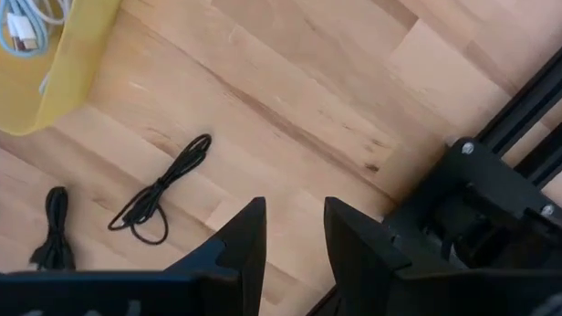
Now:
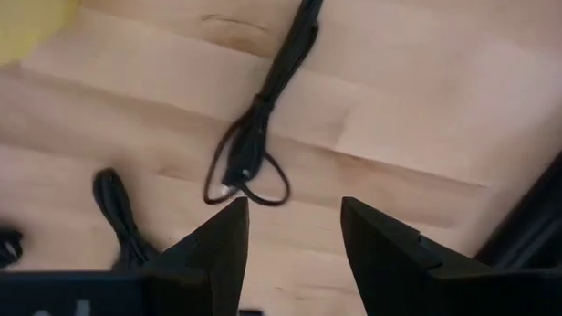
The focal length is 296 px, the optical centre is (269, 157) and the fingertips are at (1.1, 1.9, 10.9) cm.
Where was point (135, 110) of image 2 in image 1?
[93, 161]
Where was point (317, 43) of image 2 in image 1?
[204, 161]
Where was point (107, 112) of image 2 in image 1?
[77, 156]
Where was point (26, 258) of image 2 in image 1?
out of view
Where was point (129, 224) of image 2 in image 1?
[59, 226]
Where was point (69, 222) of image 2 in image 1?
[23, 211]
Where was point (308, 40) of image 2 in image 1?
[200, 158]
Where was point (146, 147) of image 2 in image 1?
[91, 182]
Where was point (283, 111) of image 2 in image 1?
[180, 190]
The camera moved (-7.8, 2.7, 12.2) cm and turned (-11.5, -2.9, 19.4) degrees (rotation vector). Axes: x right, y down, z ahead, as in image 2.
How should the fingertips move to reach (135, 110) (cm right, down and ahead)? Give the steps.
In image 1: (93, 161)
Lens distortion: small
With the camera's turn undone = (93, 161) rotated by (11.5, 2.9, -19.4) degrees = (114, 157)
Disparity in y = 157 − 110 = 47 px
Pixels from centre = 157 − 157 = 0 px
Depth = (focal length × move down − pixels from centre × move ahead) ÷ disparity = (296 × 2.7 − 0 × 12.2) ÷ 47 = (799.2 − 0) ÷ 47 = 799.2 ÷ 47 = 17.0 cm
Right of the camera = (x − centre x) × depth ÷ focal length = (135 − 269) × 17.0 ÷ 296 = -7.7 cm
Down from the camera = (y − centre y) × depth ÷ focal length = (110 − 157) × 17.0 ÷ 296 = -2.7 cm
Offset = (right, down, depth) − fingertips = (-7.7, -2.7, 17.0) − (1.1, 1.9, 10.9) = (-8.8, -4.6, 6.1) cm
Between the fingers? no
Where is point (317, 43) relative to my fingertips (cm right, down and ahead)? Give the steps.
In image 1: (204, 161)
Lens distortion: small
With the camera's turn undone = (204, 161) rotated by (11.5, 2.9, -19.4) degrees = (214, 121)
Disparity in x = 214 − 317 = -103 px
Pixels from centre = 214 − 269 = -55 px
Depth = (focal length × move right − pixels from centre × move ahead) ÷ disparity = (296 × (-7.8) − (-55) × 12.2) ÷ (-103) = (-2308.8 − (-671)) ÷ (-103) = -1637.8 ÷ (-103) = 15.9 cm
Right of the camera = (x − centre x) × depth ÷ focal length = (317 − 269) × 15.9 ÷ 296 = 2.6 cm
Down from the camera = (y − centre y) × depth ÷ focal length = (43 − 157) × 15.9 ÷ 296 = -6.1 cm
Offset = (right, down, depth) − fingertips = (2.6, -6.1, 15.9) − (1.1, 1.9, 10.9) = (1.5, -8.0, 5.0) cm
Between the fingers? no
